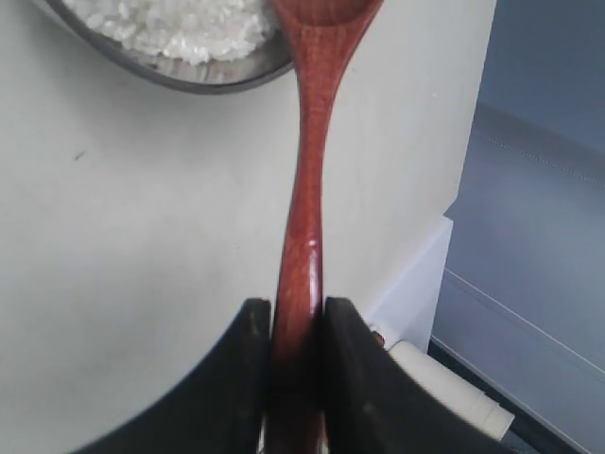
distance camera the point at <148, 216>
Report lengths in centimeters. The point at <148, 216> appears at a camera distance of 23.6 cm.
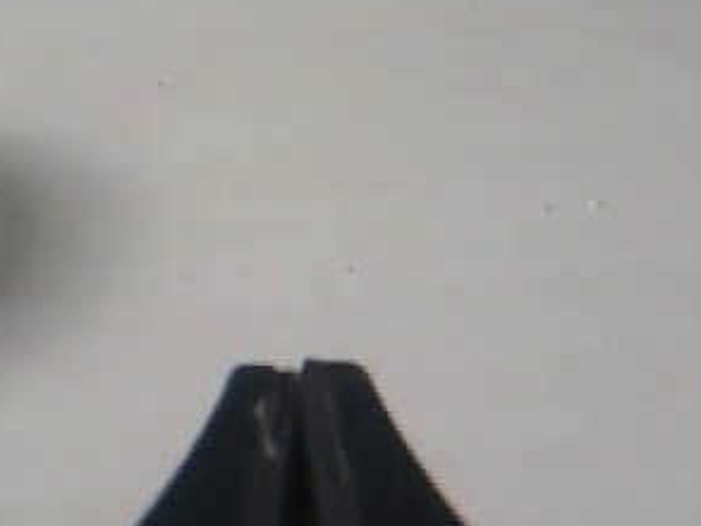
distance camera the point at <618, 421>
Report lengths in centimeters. The point at <618, 421> appears at a camera distance of 35.7 cm.
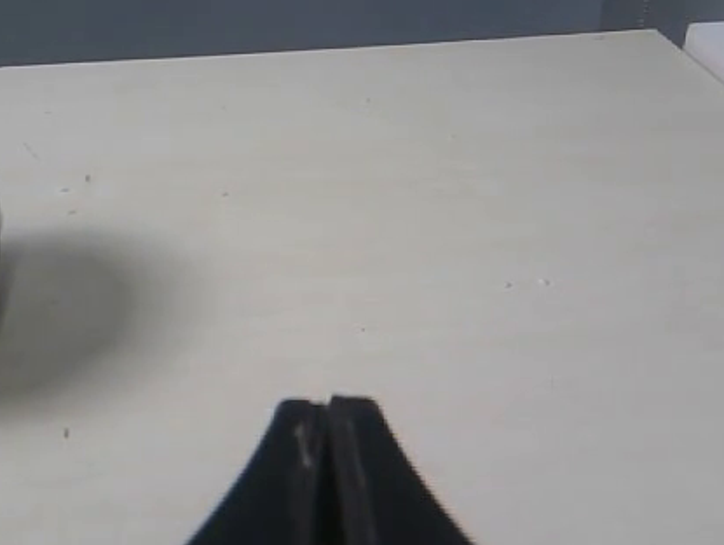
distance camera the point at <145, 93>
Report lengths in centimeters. The point at <145, 93> appears at a camera distance of 60.5 cm.
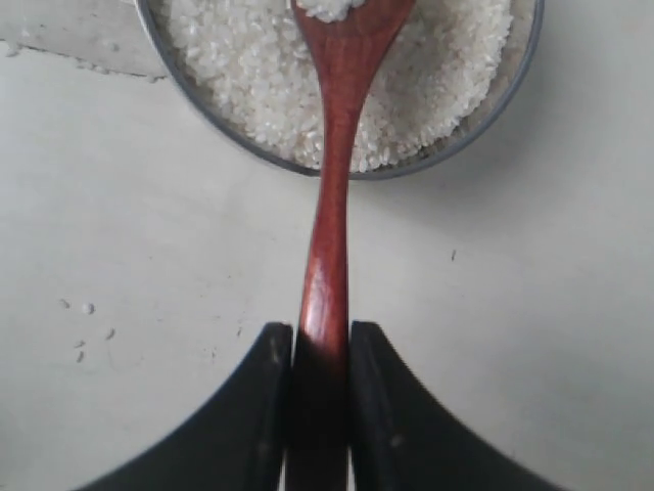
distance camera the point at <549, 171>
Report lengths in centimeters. The point at <549, 171> appears at a camera distance of 25.1 cm.
